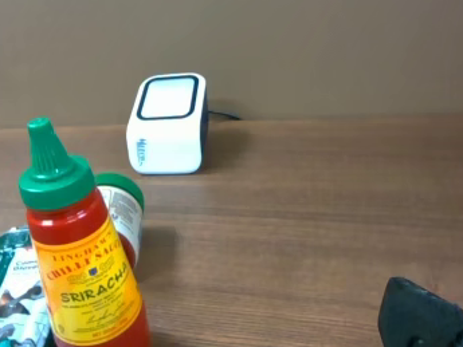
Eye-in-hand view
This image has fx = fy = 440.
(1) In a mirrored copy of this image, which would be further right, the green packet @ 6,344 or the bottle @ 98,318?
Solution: The green packet
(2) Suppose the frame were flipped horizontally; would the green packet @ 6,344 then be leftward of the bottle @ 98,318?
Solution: No
